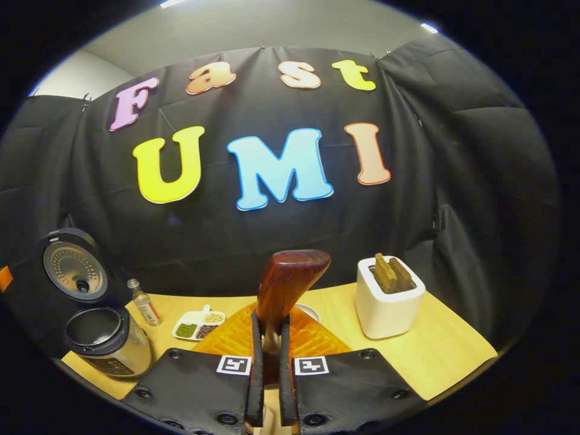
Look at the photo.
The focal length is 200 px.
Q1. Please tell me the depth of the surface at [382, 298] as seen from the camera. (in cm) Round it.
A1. Roughly 32 centimeters.

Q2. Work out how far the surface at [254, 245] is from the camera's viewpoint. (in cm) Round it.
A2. Roughly 74 centimeters.

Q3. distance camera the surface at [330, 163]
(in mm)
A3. Roughly 747 millimeters.

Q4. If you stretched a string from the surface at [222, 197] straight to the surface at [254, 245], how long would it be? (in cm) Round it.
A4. Roughly 24 centimeters.

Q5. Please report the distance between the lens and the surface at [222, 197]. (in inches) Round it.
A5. Roughly 28 inches.

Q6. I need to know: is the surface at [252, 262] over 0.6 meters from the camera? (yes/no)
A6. Yes.

